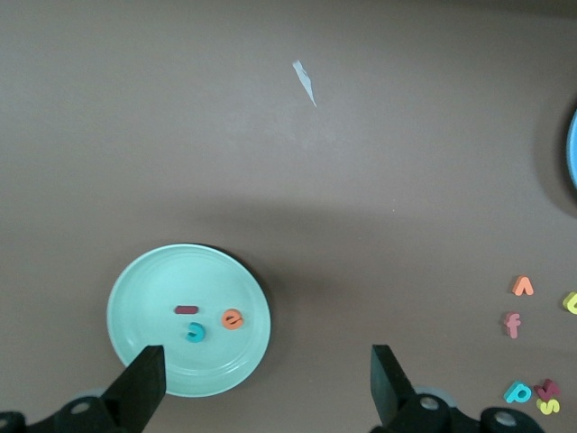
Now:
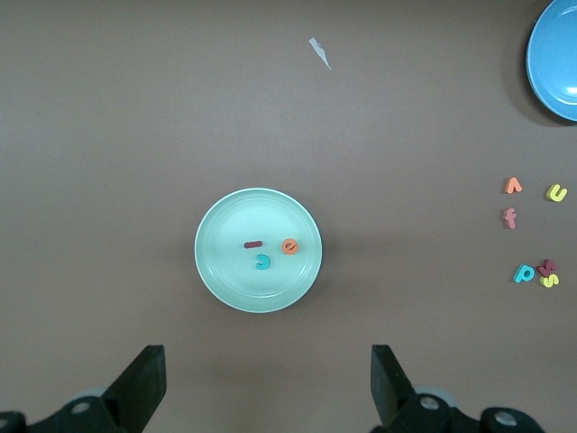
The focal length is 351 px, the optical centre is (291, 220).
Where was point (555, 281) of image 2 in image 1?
[555, 409]
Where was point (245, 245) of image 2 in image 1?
[177, 309]
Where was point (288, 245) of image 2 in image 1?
[229, 318]
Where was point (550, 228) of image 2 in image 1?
[560, 344]
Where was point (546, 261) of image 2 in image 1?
[548, 382]
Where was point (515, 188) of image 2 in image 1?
[525, 290]
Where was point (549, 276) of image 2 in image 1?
[549, 401]
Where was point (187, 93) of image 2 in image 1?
[127, 107]
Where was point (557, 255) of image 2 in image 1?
[563, 377]
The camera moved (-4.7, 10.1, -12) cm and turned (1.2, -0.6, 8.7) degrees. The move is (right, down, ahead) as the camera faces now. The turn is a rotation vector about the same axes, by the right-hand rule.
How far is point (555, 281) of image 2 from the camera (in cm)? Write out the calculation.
Match in image 1: (555, 409)
Lens distortion: small
With the camera's turn undone = (555, 409) rotated by (-1.2, 0.6, -8.7) degrees = (590, 377)
Parallax in y = 377 - 281 = 96 px
Pixels from centre = 377 - 220 = 157 px
Depth = (focal length * move down - pixels from centre * move ahead) / parallax = (351 * 10.1 - 157 * (-12)) / 96 = (3545.1 - (-1884)) / 96 = 5429.1 / 96 = 56.6 cm
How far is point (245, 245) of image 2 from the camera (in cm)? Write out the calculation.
Match in image 1: (177, 309)
Lens distortion: small
With the camera's turn undone = (177, 309) rotated by (-1.2, 0.6, -8.7) degrees = (196, 333)
Parallax in y = 333 - 245 = 88 px
Pixels from centre = 333 - 220 = 113 px
Depth = (focal length * move down - pixels from centre * move ahead) / parallax = (351 * 10.1 - 113 * (-12)) / 88 = (3545.1 - (-1356)) / 88 = 4901.1 / 88 = 55.7 cm
